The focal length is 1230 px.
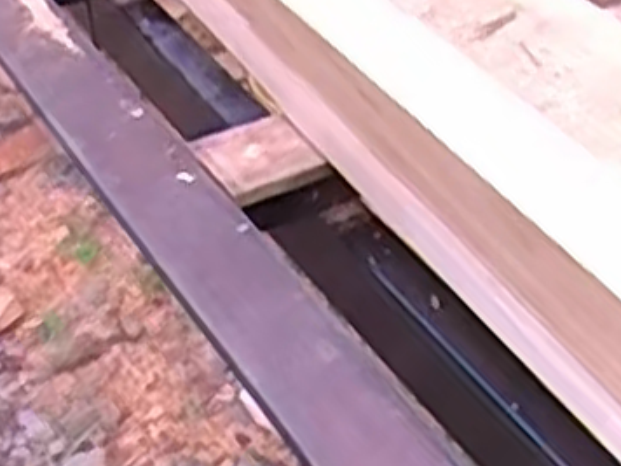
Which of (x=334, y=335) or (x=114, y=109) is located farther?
(x=114, y=109)

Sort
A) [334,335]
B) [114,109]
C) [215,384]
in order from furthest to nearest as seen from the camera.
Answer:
1. [215,384]
2. [114,109]
3. [334,335]

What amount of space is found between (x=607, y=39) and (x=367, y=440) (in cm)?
60.7

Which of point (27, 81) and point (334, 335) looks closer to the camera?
point (334, 335)

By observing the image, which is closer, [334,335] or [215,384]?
[334,335]

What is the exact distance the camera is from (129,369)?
2.095 m

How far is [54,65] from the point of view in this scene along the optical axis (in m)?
1.282

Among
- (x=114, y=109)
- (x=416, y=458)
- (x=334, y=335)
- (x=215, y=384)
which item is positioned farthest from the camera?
(x=215, y=384)

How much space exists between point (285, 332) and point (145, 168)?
0.848 ft

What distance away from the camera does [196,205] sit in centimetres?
108.3

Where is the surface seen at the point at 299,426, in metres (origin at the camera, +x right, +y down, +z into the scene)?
(-0.008, 0.137, 0.871)

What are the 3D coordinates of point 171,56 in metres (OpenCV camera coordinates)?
(-0.167, -0.211, 1.471)

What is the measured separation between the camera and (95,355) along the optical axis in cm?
212.5

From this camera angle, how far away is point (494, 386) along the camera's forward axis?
40.57 inches

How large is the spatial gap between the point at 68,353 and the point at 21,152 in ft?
2.132

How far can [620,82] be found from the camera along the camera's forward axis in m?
1.196

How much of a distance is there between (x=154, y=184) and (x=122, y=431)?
899mm

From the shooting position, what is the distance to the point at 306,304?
3.135ft

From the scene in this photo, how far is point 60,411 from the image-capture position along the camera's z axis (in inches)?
77.55

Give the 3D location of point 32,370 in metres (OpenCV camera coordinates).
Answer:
(-0.472, 0.234, 2.063)

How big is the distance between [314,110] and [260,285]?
20.9cm

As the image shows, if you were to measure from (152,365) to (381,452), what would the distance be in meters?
1.292

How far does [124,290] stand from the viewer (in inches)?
87.19
